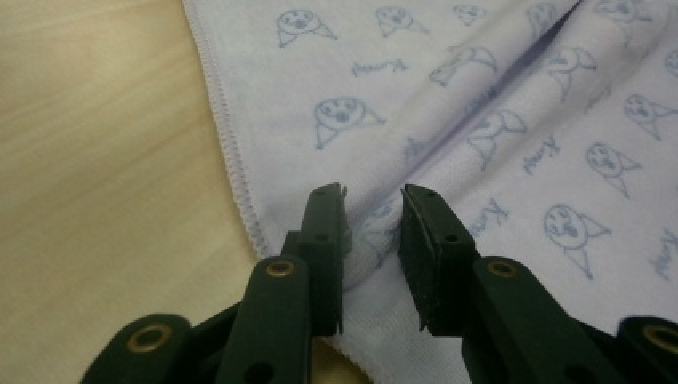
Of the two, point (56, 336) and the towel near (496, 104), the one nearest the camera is point (56, 336).
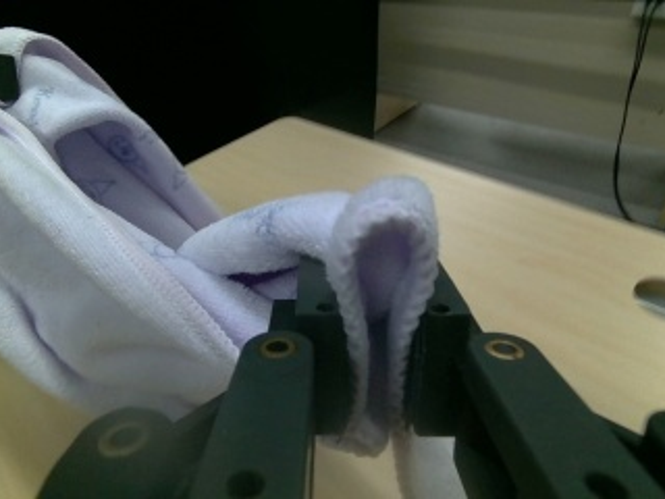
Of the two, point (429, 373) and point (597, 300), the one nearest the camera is point (429, 373).
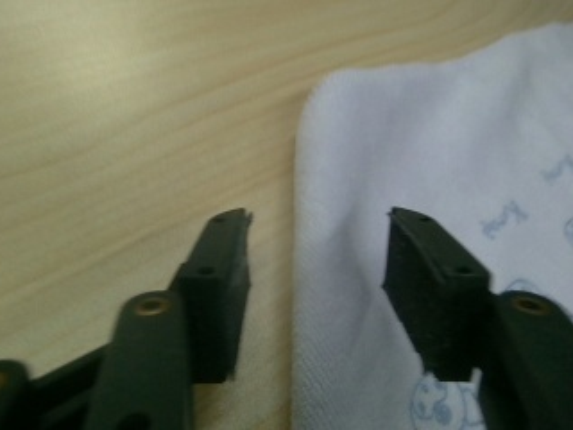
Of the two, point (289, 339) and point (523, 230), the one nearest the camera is point (289, 339).
